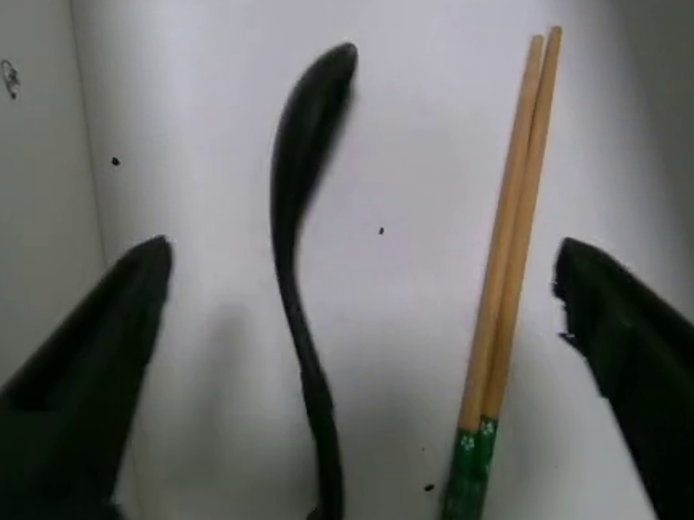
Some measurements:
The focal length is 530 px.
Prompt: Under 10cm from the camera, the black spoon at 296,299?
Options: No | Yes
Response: No

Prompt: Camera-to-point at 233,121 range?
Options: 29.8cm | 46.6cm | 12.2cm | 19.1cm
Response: 19.1cm

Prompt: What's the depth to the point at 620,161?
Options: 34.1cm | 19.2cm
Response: 19.2cm

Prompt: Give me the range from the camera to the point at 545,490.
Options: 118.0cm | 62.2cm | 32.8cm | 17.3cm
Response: 17.3cm

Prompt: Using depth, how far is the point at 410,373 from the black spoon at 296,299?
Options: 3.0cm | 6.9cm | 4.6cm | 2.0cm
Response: 4.6cm

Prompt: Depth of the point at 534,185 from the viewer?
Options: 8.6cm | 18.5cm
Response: 18.5cm

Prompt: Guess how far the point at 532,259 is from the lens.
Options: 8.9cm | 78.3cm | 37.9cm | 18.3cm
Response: 18.3cm

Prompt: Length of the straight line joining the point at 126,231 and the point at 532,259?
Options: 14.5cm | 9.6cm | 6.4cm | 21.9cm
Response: 14.5cm

